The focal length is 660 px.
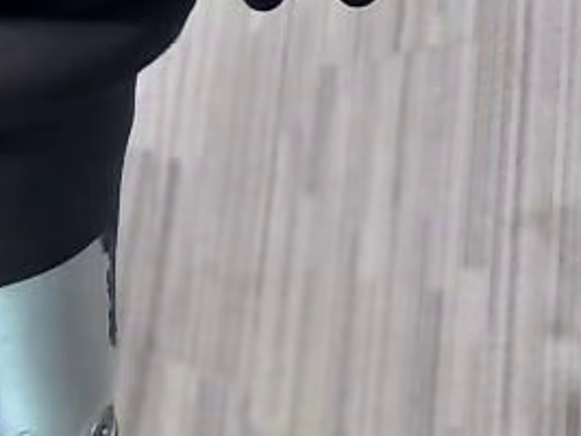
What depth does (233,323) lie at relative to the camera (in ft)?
3.362

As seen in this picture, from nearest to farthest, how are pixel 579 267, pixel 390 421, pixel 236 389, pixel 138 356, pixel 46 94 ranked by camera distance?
1. pixel 46 94
2. pixel 579 267
3. pixel 390 421
4. pixel 236 389
5. pixel 138 356

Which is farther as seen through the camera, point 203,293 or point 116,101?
point 203,293

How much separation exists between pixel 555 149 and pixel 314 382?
429mm

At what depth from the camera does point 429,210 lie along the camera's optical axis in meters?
0.792

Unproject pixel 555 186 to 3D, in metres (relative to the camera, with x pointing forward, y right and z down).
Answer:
(0.685, 0.272, -0.034)

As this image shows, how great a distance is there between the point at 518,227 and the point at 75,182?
698 mm

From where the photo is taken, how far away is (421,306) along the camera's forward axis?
788 millimetres

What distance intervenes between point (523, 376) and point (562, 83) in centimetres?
30.3

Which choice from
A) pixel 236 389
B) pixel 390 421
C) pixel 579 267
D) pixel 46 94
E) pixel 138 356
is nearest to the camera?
pixel 46 94

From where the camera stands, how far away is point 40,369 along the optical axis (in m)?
0.072

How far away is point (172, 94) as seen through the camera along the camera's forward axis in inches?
48.44

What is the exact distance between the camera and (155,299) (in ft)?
3.890

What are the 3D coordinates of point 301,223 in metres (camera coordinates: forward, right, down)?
(0.943, 0.015, 0.006)

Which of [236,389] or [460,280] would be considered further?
[236,389]

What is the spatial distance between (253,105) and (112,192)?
999mm

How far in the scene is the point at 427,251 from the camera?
789 mm

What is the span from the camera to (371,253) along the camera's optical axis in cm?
84.7

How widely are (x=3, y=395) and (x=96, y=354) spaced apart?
0.036ft

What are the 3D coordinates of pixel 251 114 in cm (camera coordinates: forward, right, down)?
(105.0, -6.3, -16.9)

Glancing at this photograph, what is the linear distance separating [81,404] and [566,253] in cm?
66.6

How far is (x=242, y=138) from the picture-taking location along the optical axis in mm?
1062

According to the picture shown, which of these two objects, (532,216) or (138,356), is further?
(138,356)
